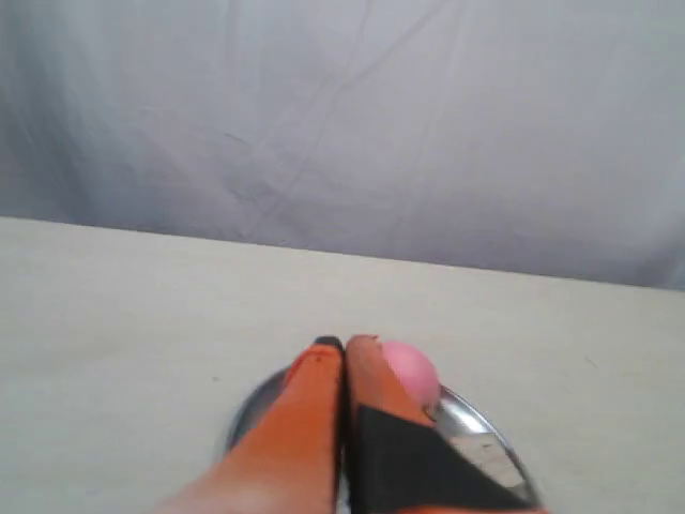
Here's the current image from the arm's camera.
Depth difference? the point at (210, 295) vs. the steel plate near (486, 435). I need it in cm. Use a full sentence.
Measured from the camera, the point at (210, 295) sits behind the steel plate near (486, 435) by 15.3 centimeters.
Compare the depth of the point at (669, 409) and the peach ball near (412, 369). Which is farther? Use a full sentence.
From the camera's viewpoint, the farther of the point at (669, 409) and the peach ball near (412, 369) is the point at (669, 409).
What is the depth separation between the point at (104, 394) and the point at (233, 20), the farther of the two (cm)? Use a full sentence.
The distance from the camera to the point at (233, 20) exceeds that to the point at (104, 394) by 25.8 centimeters.
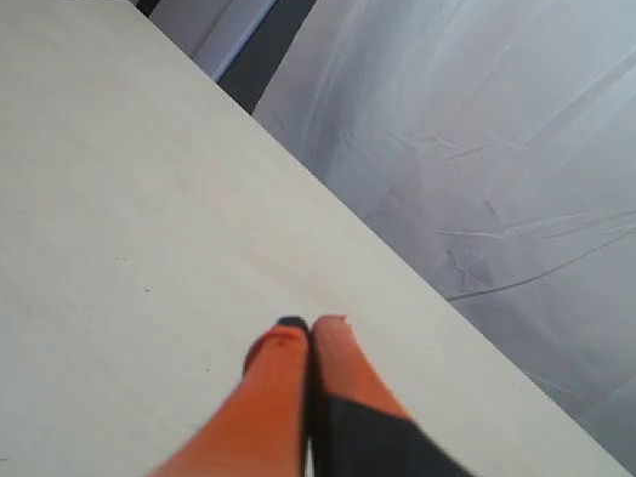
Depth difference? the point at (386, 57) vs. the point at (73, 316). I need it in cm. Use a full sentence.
Measured from the camera, the point at (386, 57) sits behind the point at (73, 316) by 47.0 centimeters.
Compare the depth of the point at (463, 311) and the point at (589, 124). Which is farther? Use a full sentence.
From the camera's viewpoint, the farther of the point at (463, 311) and the point at (589, 124) is the point at (463, 311).
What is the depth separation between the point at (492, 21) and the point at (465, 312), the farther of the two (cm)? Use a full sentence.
The distance from the camera to the point at (465, 312) exceeds that to the point at (492, 21) by 14.6 centimeters.
